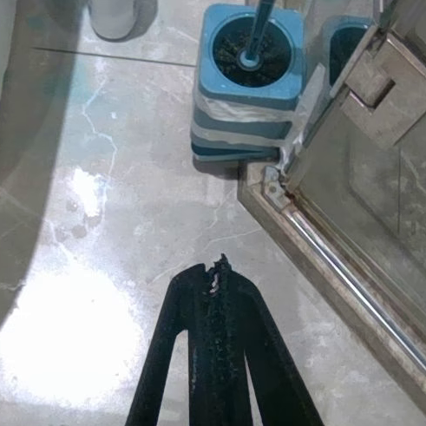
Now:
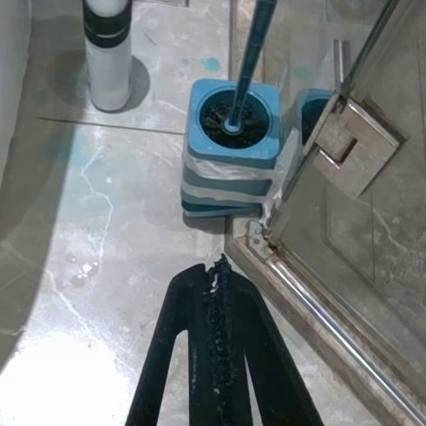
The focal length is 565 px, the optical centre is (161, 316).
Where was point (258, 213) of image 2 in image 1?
[275, 157]
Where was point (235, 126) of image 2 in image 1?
[253, 60]
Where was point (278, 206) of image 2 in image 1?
[298, 153]
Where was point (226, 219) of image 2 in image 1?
[240, 164]
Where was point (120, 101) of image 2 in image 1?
[124, 28]
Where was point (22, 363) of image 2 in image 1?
[22, 319]
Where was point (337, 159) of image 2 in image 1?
[370, 103]
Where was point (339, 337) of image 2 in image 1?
[358, 295]
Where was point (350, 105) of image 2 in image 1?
[389, 40]
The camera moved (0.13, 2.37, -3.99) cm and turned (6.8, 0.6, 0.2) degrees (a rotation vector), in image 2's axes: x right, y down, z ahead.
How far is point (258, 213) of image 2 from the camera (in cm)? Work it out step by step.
In image 1: (275, 157)
Lens distortion: small
Without the rotation = (275, 157) rotated by (-6.8, -0.6, -0.2) degrees = (266, 227)
Disparity in y = 227 - 213 = 14 px
Pixels from centre = 227 - 316 = -89 px
Depth = (focal length * move down - pixels from centre * move ahead) / disparity = (565 * 2.37 - (-89) * (-3.99)) / 14 = (1339.05 - 355.11) / 14 = 983.94 / 14 = 70.3 cm
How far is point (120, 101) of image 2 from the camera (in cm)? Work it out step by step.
In image 1: (124, 28)
Lens distortion: small
Without the rotation = (124, 28) rotated by (-6.8, -0.6, -0.2) degrees = (119, 108)
Disparity in y = 108 - 101 = 7 px, too small to triangulate
Estimated depth ≈ 78.8 cm
